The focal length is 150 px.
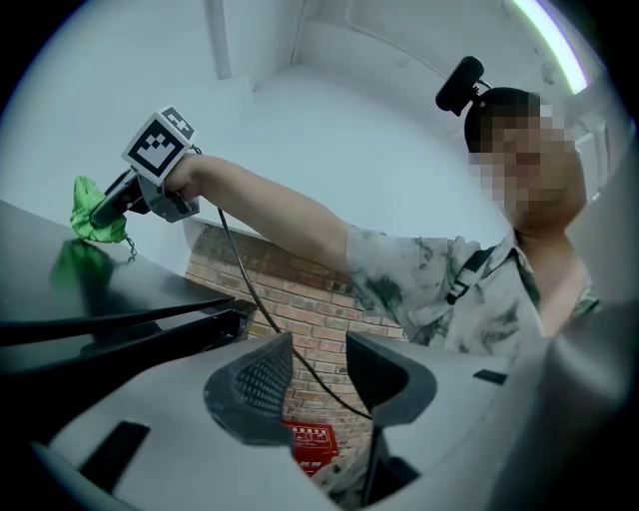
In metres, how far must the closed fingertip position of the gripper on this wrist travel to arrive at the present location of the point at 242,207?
0.19

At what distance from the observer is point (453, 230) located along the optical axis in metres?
0.80

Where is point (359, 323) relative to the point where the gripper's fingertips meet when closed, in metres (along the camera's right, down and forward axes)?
(0.199, 0.293, 0.609)

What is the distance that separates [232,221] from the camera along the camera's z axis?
0.53 m

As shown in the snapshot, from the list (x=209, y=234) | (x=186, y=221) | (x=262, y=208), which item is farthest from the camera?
(x=209, y=234)

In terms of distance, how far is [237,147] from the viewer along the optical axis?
0.56 m

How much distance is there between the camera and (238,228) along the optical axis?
1.754 ft

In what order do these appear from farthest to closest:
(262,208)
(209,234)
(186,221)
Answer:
(209,234), (186,221), (262,208)

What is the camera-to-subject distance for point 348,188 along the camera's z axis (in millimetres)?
659

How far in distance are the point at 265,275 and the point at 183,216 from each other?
497 mm

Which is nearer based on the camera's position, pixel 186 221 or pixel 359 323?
pixel 186 221

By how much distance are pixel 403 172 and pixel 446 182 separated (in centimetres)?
47.7

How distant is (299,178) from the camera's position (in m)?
0.61

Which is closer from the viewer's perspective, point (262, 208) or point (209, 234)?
point (262, 208)

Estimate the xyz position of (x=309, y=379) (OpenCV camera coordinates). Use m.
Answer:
(-0.052, 0.609, 0.618)

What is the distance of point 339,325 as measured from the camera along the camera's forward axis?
2.289ft

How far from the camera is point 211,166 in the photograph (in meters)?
0.17

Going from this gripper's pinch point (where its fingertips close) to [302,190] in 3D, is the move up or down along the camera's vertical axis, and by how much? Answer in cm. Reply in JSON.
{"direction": "up", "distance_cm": 33.5}

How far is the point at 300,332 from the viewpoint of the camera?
2.150ft

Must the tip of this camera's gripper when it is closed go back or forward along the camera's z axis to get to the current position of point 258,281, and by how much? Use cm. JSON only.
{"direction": "forward", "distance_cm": 54.7}

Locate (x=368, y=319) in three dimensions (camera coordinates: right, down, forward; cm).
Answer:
(25.8, 33.3, 73.2)

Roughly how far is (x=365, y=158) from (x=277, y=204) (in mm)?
766

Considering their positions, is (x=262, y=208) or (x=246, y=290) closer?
(x=262, y=208)

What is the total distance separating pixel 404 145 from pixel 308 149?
0.73 metres

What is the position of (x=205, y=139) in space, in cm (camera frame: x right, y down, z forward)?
(-57.1, -58.7, 52.8)

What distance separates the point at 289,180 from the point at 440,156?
132.3 cm

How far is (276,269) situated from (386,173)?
78.3cm
